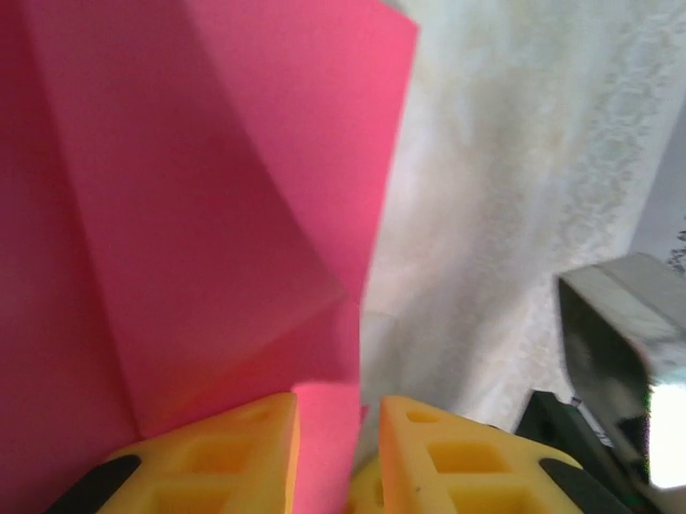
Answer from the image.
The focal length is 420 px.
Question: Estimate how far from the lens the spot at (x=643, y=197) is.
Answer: 446 mm

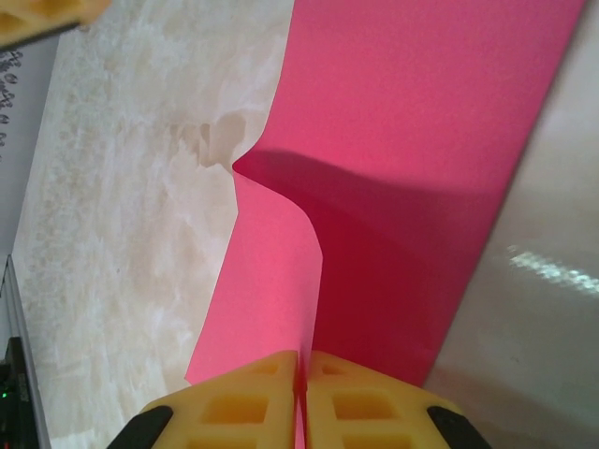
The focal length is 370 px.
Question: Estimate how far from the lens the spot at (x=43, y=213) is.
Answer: 421 mm

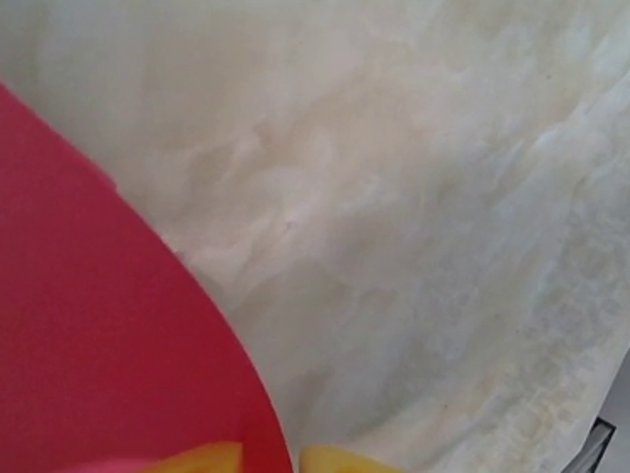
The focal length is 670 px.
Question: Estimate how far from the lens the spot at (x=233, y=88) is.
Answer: 103 mm

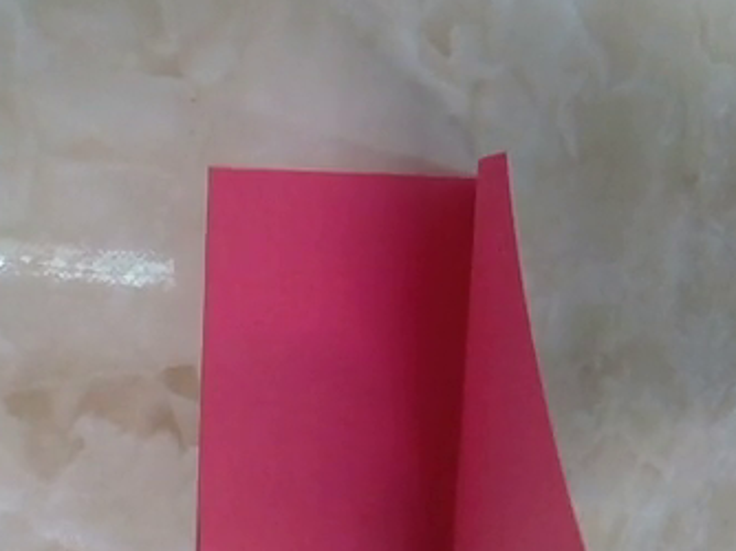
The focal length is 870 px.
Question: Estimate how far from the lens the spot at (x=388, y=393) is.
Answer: 244 mm

